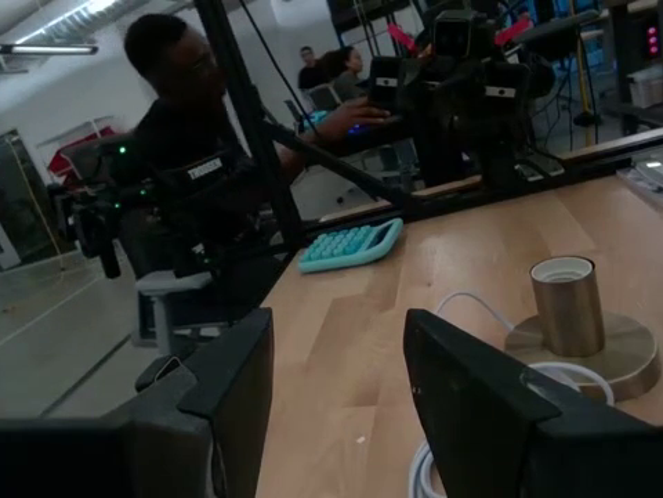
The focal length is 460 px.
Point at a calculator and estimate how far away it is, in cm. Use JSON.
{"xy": [355, 246], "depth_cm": 66.8}
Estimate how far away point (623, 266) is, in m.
0.432
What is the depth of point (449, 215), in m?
0.715
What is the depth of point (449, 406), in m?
0.082
